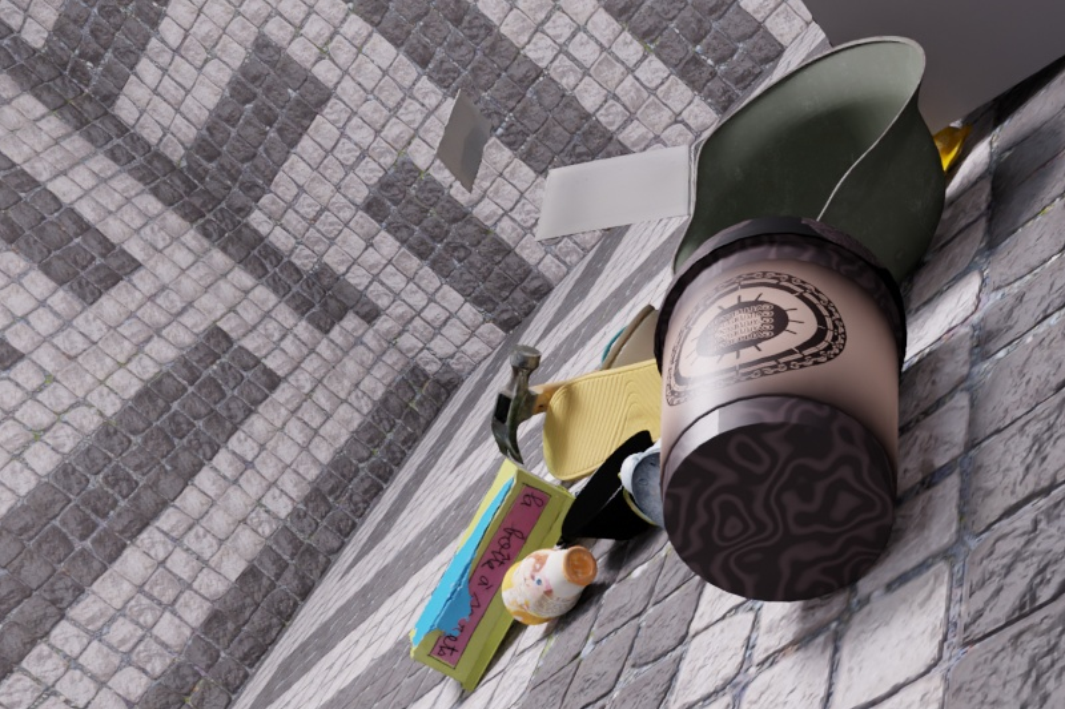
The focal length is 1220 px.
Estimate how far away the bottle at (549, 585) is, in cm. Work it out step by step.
Opposite edges: (501, 582), (593, 581)
Actual size: about 8.4 cm
Size in the image = sqrt((593 - 501)^2 + (582 - 581)^2) = 92 px
Depth = focal length * actual size / size in the image = 1220 * 8.4 / 92 = 111.4 cm
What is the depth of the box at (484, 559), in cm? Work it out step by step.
Opposite edges: (541, 479), (437, 671)
Actual size: about 22.5 cm
Size in the image = sqrt((541 - 437)^2 + (671 - 479)^2) = 218 px
Depth = focal length * actual size / size in the image = 1220 * 22.5 / 218 = 125.9 cm
